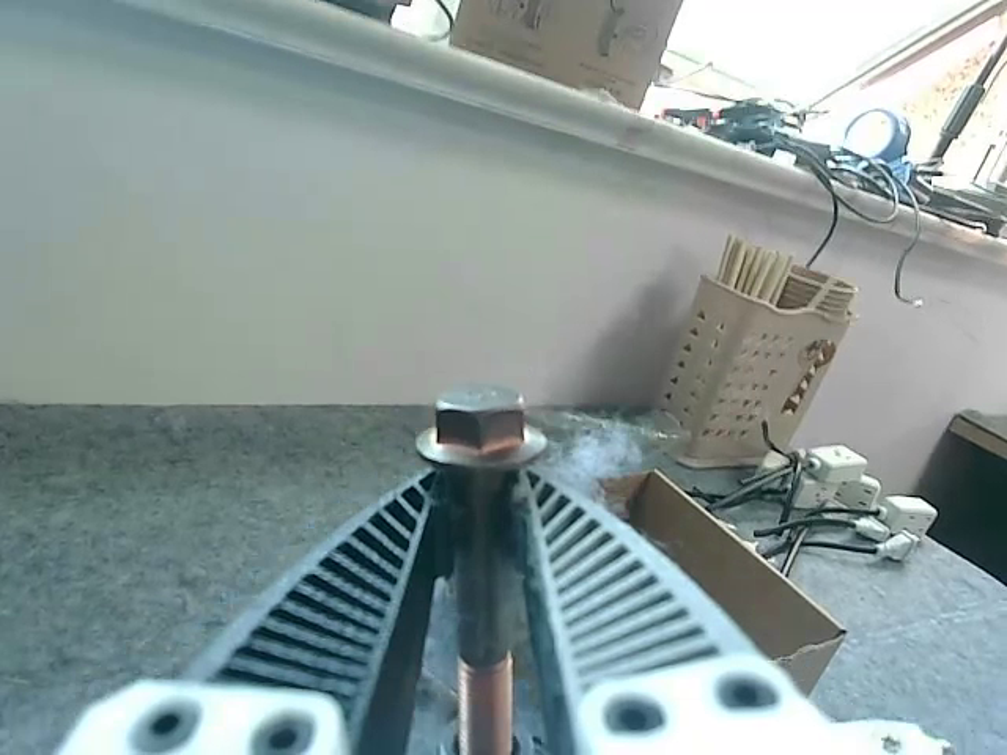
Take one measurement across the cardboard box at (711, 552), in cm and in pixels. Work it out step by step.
Physical size ≈ 15.7 cm
Endpoints: (633, 477), (827, 663)
Apparent size = √((827 − 633)² + (663 − 477)²) = 269 px
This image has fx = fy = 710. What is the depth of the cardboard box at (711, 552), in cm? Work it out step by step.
Distance = focal length × physical size ÷ apparent size = 710 × 15.7 ÷ 269 = 41.4 cm
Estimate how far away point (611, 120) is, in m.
0.523
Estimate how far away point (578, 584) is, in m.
0.101
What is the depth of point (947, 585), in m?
0.558
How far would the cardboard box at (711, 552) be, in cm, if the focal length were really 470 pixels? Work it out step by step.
Distance = focal length × physical size ÷ apparent size = 470 × 15.7 ÷ 269 = 27.4 cm
